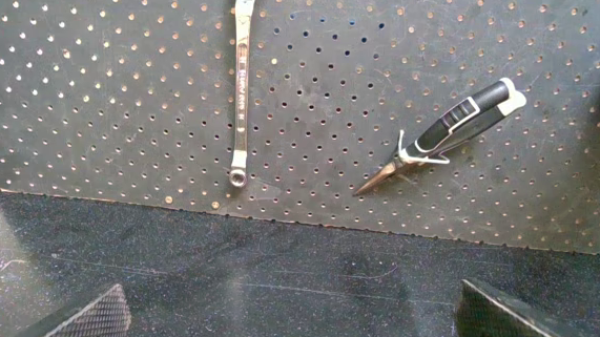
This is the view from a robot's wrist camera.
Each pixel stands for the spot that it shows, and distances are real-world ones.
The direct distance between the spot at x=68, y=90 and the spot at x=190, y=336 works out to 260 mm.
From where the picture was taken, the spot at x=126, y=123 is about 336 mm away.
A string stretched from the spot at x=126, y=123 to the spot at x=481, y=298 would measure 343 mm.
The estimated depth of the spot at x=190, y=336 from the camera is 248 mm.
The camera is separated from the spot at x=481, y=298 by 83 mm.
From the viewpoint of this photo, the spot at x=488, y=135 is 338 mm away.
